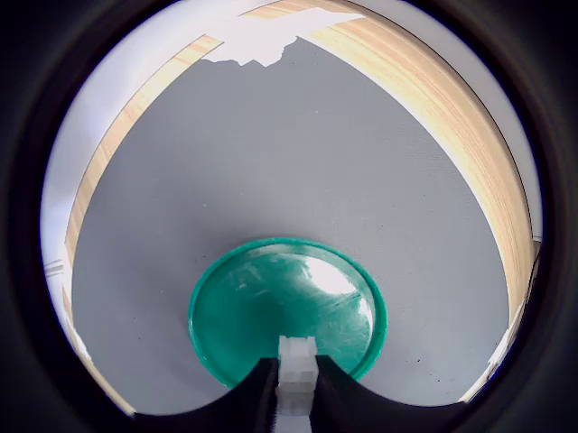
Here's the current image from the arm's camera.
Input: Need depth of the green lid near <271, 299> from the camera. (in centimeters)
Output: 9.7 cm
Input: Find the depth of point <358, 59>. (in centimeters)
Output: 10.2 cm
